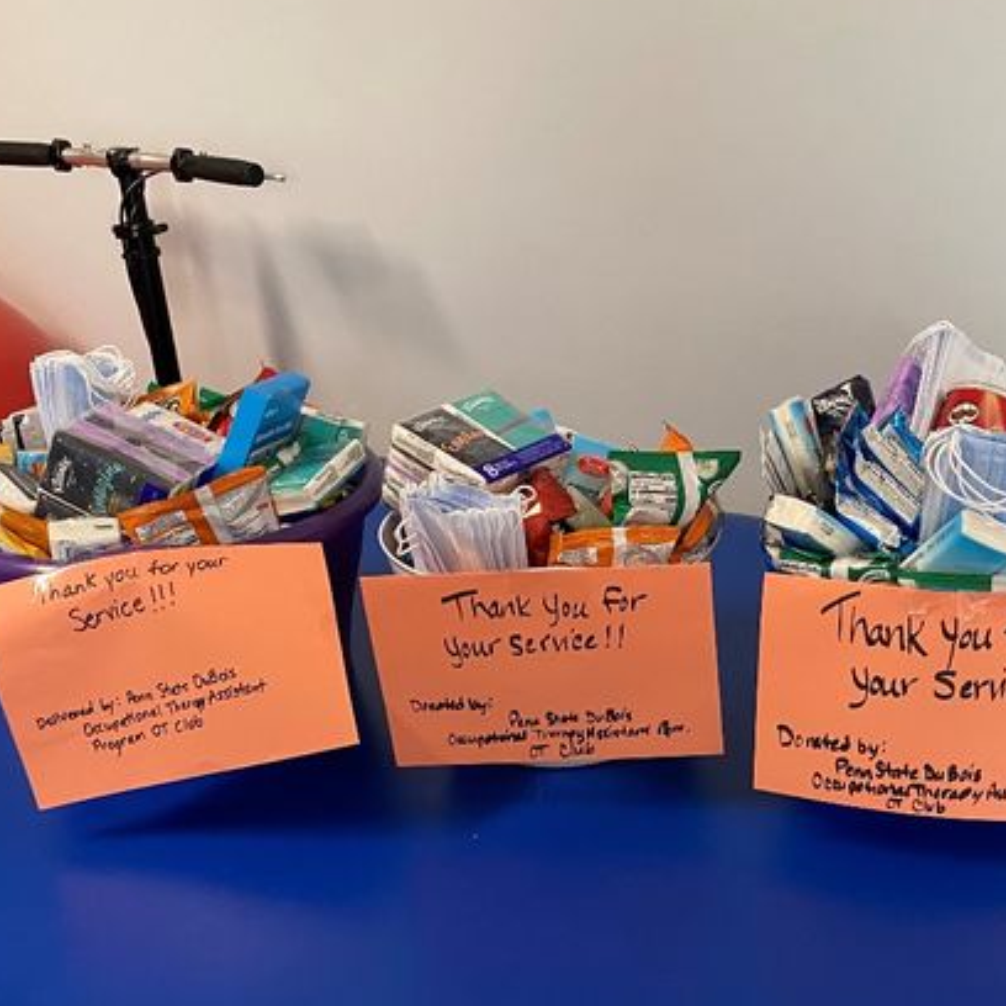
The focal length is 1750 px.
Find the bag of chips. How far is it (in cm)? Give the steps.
Position in the image: (205, 514)
Opposite edges: (124, 531), (272, 499)
Apparent size = √((272 − 124)² + (531 − 499)²) = 151 px
Physical size ≈ 12.6 cm
Distance = focal length × physical size ÷ apparent size = 1750 × 12.6 ÷ 151 = 146.0 cm
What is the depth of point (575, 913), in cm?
134.4
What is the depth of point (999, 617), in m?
1.314
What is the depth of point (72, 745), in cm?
142.8
